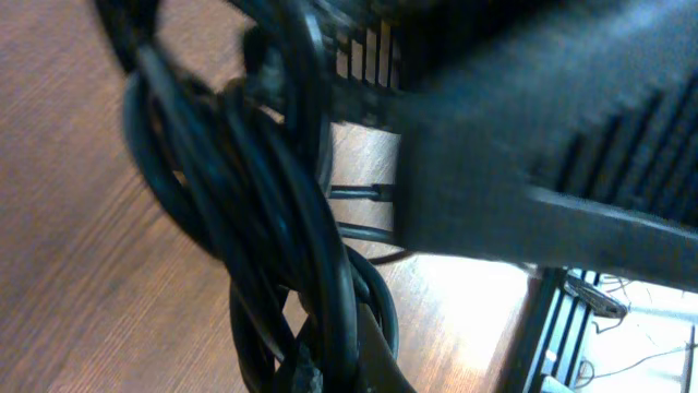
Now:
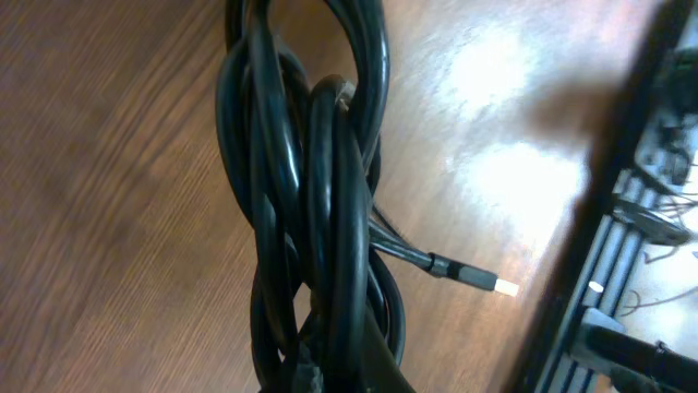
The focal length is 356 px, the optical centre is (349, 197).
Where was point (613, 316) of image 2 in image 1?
[568, 386]
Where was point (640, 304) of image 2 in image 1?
[595, 374]
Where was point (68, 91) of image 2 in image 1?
[84, 156]
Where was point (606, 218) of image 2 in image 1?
[558, 292]
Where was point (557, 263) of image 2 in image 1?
[517, 333]
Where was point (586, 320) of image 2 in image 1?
[544, 388]
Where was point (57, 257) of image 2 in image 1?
[45, 312]
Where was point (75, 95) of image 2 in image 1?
[90, 160]
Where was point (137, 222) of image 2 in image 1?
[131, 280]
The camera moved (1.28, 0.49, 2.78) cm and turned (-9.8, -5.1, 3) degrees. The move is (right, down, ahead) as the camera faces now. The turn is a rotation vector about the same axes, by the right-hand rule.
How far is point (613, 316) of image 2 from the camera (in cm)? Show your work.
Same point in image 1: (568, 386)
Lens distortion: small
Without the rotation = (568, 386) rotated by (9.8, 5.1, -3) degrees = (605, 310)
Disparity in x = 605 - 613 = -8 px, too small to triangulate
Depth ≈ 30.4 cm
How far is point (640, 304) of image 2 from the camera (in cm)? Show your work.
Same point in image 1: (595, 374)
Lens distortion: small
Without the rotation = (595, 374) rotated by (9.8, 5.1, -3) degrees = (634, 299)
Disparity in x = 634 - 640 = -6 px, too small to triangulate
Depth ≈ 34.3 cm
